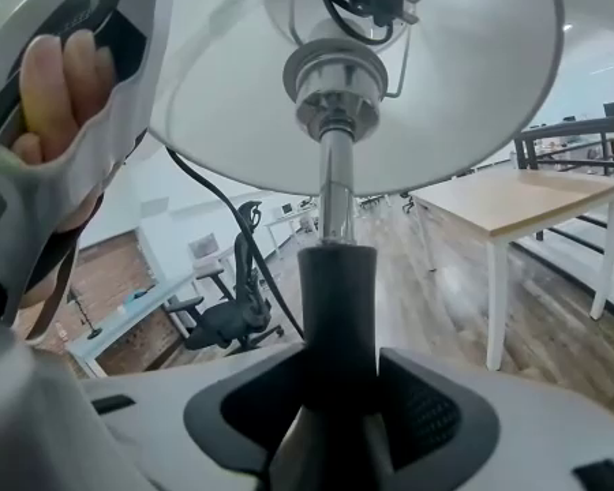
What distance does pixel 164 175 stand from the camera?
2.399m

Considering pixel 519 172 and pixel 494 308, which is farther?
pixel 519 172

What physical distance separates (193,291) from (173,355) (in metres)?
0.767

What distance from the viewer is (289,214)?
3.769m

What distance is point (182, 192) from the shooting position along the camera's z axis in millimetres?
2619

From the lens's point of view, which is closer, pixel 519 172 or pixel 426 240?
pixel 519 172

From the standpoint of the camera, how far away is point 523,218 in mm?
405

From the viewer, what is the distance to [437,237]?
217.5cm

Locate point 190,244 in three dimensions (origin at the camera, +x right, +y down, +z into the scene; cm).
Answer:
(-154.5, -0.2, 263.8)

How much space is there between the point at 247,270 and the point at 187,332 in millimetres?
1767

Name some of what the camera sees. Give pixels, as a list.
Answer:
- shade [476, 41]

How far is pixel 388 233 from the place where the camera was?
3037 millimetres

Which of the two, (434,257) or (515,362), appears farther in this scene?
(434,257)

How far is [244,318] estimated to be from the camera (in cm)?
121.4

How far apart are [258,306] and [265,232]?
2.892m

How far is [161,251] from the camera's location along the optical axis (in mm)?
2229

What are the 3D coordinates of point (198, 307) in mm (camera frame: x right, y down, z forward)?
(-1346, 755, 2430)

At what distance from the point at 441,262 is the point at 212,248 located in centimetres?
277.6
